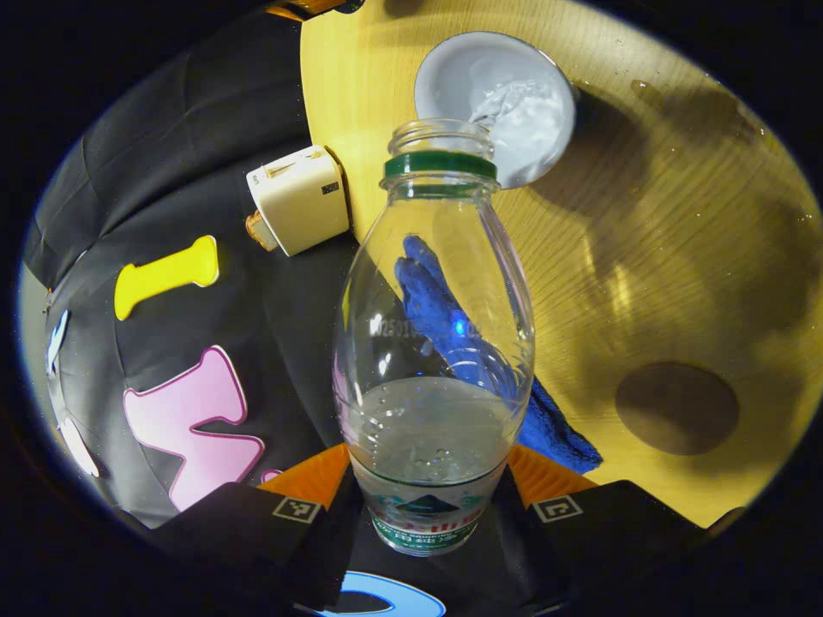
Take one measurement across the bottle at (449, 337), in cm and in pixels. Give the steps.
Real size ~ 6.1 cm
Edge pixels: (335, 332), (533, 342)
Apparent size = sqrt((533 - 335)**2 + (342 - 332)**2) = 198 px
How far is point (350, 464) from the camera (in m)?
0.101
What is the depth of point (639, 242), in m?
0.110
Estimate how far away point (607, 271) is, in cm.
14.0
